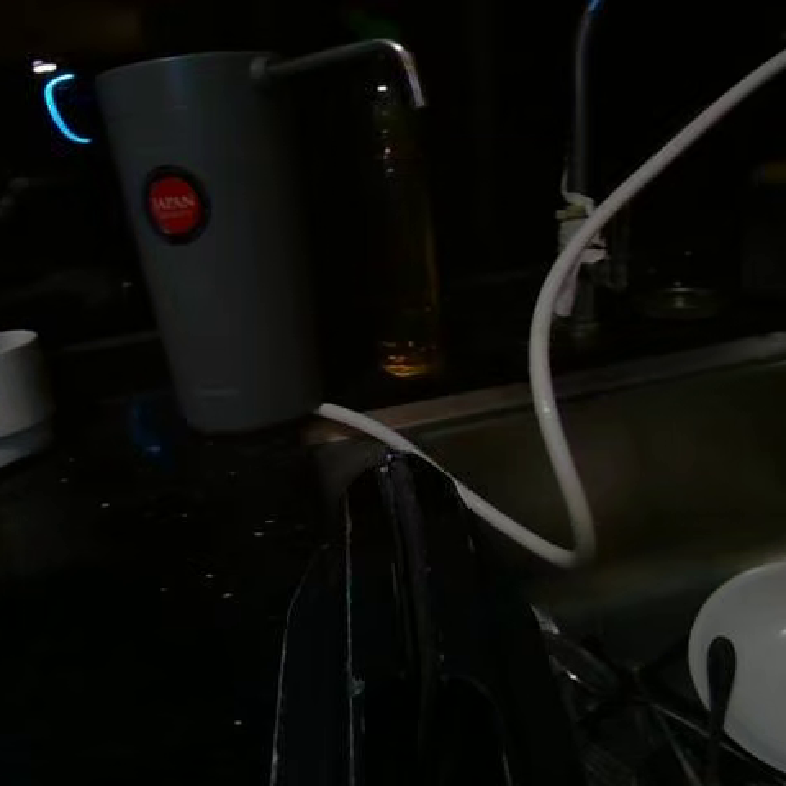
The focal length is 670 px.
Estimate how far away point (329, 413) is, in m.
0.50
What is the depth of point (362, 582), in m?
0.07
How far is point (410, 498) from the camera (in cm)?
8.7
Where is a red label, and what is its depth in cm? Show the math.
Location: (177, 208)
Opposite edges: (151, 183), (197, 228)
Size in pixels = sqrt((197 - 151)**2 + (228 - 183)**2) = 64 px
Physical size ~ 3.8 cm
Depth = focal length * physical size / size in pixels = 670 * 3.8 / 64 = 39.8 cm
